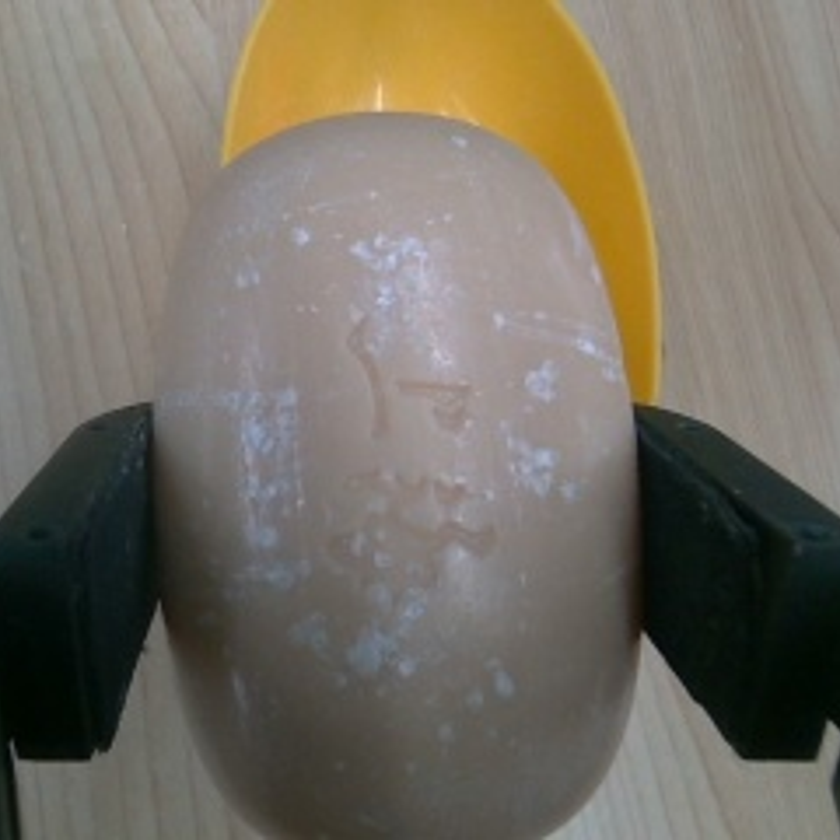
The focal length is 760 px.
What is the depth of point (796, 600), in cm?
6.4
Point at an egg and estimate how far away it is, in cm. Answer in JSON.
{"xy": [397, 460], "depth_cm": 6.9}
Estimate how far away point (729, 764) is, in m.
0.182
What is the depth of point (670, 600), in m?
0.079
